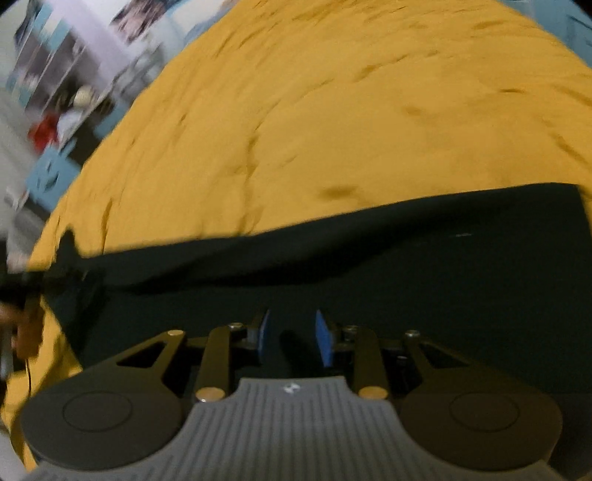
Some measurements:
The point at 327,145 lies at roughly 286 millimetres from the camera.
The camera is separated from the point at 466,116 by 224 millimetres.
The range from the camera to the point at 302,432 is 48 millimetres.
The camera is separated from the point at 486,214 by 163 millimetres.
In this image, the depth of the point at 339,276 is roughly 195 millimetres.
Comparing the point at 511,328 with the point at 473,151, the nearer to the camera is the point at 511,328.
